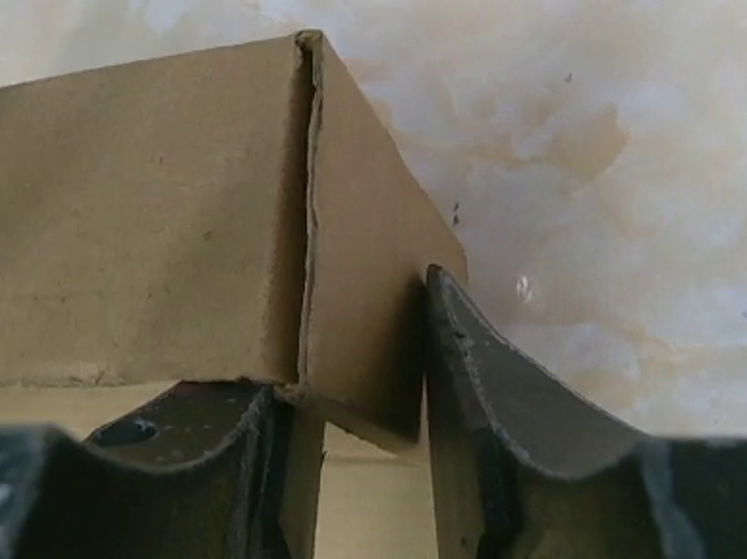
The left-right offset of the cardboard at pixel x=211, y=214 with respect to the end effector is 2 centimetres to the left.
